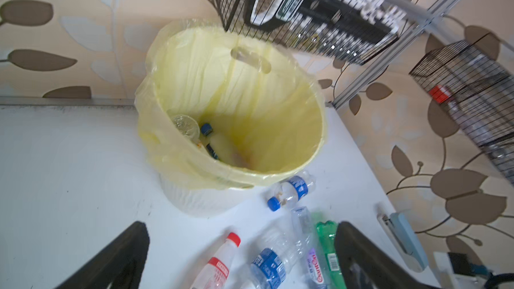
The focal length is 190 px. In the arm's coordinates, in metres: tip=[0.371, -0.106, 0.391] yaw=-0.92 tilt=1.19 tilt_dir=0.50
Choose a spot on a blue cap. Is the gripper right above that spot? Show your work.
Blue cap: pixel (274, 204)
Spot straight below the gripper: (169, 282)
Offset right in the picture ≈ 0.220 m
Offset up in the picture ≈ 0.145 m
Picture right, in the arm's axes = (cos(yaw), sin(yaw)) = (cos(-0.92), sin(-0.92)) = (0.606, -0.796)
Picture up, in the arm's axes = (-sin(yaw), cos(yaw)) = (0.796, 0.606)
Move = offset right · picture right + offset up · picture up = 0.220 · (0.606, -0.796) + 0.145 · (0.796, 0.606) = (0.249, -0.087) m
Target = tip + move = (0.371, -0.106) + (0.249, -0.087) = (0.620, -0.193) m
Distance to move = √(0.249² + (-0.087)²) = 0.264 m
Lined up (within 0.02 m)? 0.264 ≥ 0.02, so no
